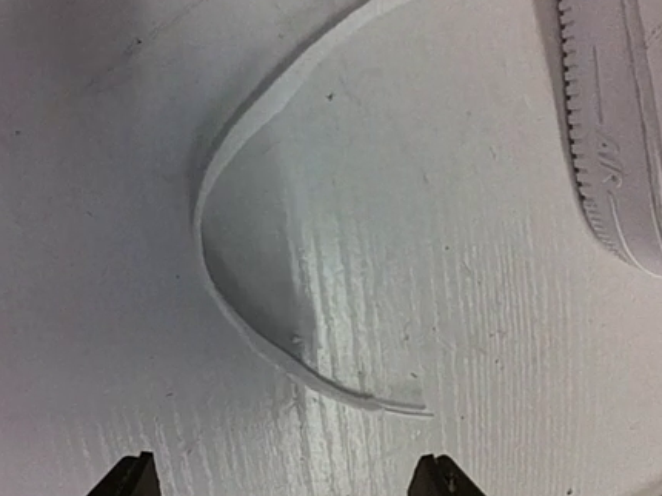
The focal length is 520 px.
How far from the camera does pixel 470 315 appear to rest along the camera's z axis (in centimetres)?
16.0

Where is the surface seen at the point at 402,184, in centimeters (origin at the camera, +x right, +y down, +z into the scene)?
(2.1, -1.8, 14.8)

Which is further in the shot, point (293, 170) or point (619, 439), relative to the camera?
point (619, 439)

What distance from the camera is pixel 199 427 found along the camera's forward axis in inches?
5.67

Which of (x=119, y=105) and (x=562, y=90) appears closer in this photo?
(x=119, y=105)

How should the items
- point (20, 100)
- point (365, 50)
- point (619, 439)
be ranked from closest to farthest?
point (20, 100) < point (365, 50) < point (619, 439)

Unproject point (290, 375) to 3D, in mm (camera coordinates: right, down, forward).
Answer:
(-11, 37, 148)

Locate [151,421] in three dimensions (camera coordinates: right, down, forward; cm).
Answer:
(-5.1, 5.1, 14.0)

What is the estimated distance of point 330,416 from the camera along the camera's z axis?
15.3 centimetres

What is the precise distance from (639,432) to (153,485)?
197 millimetres

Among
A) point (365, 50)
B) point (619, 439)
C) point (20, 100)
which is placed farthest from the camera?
point (619, 439)

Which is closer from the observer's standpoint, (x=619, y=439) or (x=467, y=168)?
(x=467, y=168)

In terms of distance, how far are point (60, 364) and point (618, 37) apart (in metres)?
0.185

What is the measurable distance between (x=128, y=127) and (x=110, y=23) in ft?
0.096

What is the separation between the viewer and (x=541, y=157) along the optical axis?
0.159 m

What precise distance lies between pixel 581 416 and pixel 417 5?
15.7 cm

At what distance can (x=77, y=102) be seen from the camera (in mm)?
123

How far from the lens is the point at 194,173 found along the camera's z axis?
0.134 m

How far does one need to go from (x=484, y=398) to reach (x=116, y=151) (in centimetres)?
13.7

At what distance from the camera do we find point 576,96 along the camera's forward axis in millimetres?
153

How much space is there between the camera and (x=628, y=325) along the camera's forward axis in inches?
7.04

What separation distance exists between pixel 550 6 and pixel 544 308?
0.101 metres

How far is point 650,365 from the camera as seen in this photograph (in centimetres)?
18.6
